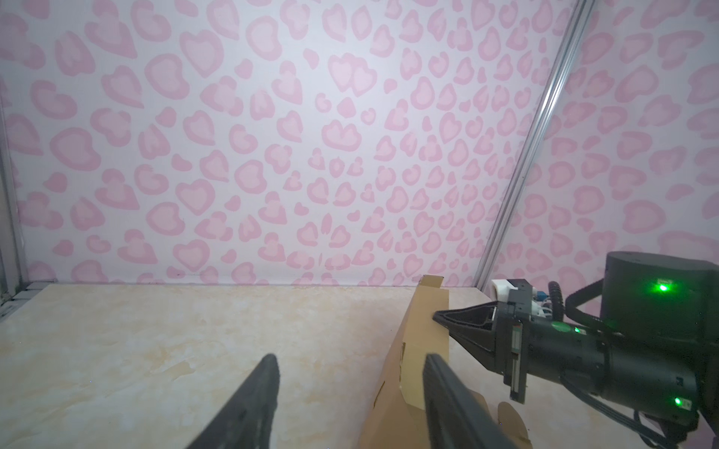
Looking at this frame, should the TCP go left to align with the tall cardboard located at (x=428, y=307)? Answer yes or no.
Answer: No.
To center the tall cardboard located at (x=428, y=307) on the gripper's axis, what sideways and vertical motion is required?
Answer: 10.7 centimeters to the right, 16.6 centimeters down.
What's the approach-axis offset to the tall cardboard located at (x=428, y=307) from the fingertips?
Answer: 19.8 centimeters.
